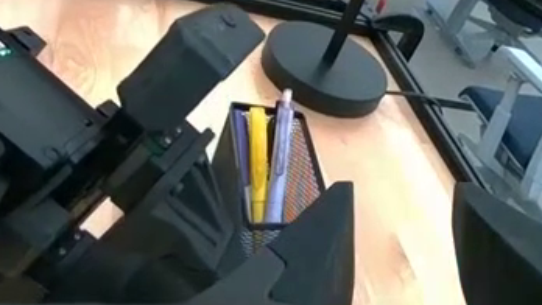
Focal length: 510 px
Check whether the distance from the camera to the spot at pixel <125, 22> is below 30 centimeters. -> no
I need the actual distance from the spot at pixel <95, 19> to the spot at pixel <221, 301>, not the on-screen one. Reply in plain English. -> roughly 51.6 centimeters
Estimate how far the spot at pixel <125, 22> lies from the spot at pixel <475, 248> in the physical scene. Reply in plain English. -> Best guess: 51.1 centimeters.
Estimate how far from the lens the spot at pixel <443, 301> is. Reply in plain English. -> I'd say 40.5 centimeters.
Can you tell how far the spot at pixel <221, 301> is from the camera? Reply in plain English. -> Close to 6.1 centimeters.
